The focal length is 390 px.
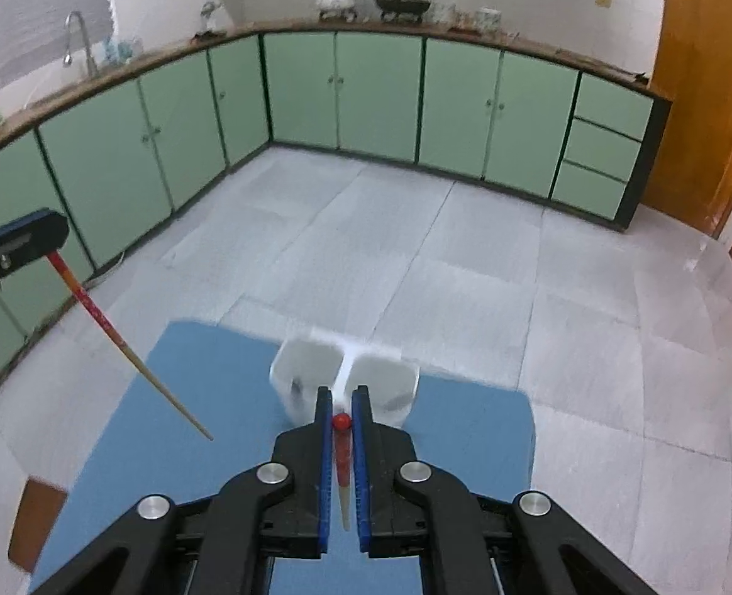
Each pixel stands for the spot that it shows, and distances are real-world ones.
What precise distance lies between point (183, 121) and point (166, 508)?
1.877m

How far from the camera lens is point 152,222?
1565mm

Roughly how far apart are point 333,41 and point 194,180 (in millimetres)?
1011

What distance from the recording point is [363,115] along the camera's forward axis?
75.06 inches

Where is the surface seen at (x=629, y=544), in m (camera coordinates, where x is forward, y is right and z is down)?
(0.719, 0.751, 0.679)

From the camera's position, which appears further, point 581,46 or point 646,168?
point 581,46

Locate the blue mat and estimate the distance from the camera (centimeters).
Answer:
(216,373), 53.0 centimeters

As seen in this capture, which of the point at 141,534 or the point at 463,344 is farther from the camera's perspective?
the point at 463,344

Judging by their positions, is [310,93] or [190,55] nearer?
[190,55]

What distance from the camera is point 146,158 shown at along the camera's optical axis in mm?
1399

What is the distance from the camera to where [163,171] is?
4.969ft

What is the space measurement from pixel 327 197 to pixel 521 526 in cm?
184.7

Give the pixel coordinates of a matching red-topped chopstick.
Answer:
(343, 468)

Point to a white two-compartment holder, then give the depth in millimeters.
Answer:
(379,373), 418 millimeters

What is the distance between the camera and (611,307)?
1347 mm

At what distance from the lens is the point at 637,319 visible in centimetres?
130.0

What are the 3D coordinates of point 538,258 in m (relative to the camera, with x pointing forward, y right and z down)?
(1.543, 0.745, -0.168)

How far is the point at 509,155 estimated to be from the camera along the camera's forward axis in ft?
5.672

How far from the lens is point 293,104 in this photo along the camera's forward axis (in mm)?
2008

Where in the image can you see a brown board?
(36,518)

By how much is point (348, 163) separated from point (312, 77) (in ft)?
1.767
